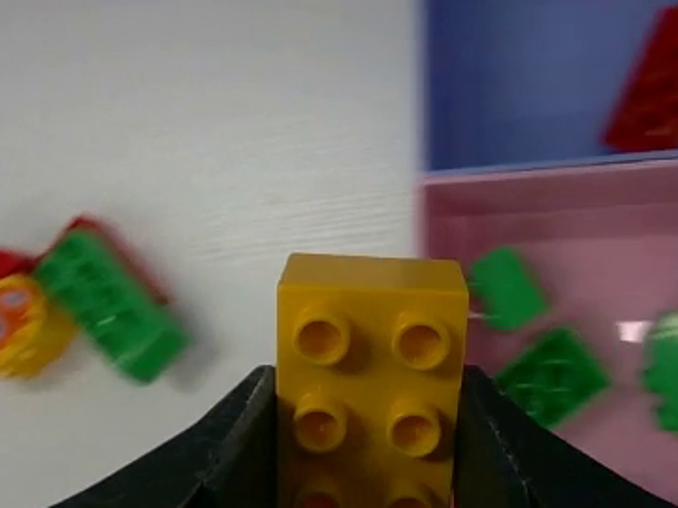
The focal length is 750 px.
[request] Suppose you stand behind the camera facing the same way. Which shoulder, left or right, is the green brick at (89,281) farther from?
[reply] Right
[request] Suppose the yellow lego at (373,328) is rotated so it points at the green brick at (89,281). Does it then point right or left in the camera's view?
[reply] Left
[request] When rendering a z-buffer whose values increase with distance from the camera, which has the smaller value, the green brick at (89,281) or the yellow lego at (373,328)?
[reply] The yellow lego
